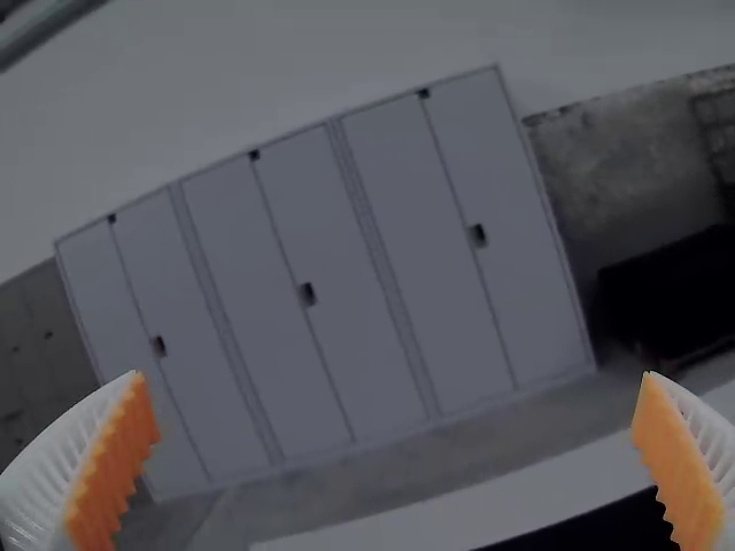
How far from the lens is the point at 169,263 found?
3522mm

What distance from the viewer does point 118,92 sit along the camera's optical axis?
3916 millimetres

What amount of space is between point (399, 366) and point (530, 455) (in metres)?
1.006

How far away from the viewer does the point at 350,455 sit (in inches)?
142.85

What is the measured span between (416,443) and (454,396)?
35.1 centimetres

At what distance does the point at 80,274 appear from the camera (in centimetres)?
355.4

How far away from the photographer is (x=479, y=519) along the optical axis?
974 mm

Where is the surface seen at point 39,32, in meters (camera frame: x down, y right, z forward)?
(-2.043, -2.900, 3.846)

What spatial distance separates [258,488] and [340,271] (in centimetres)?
138.9

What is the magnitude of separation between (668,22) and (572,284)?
2.116 m

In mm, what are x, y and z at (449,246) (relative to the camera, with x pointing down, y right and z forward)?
(-222, 268, 3461)

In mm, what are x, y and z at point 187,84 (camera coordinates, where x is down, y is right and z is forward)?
(-1380, -1450, 3894)

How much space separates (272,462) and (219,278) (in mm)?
1156

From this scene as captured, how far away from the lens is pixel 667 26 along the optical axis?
12.340 feet

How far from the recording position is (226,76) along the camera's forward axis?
3.881 m

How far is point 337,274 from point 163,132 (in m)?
1.664

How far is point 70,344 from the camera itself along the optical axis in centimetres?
365.2

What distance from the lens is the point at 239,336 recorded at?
3.566m
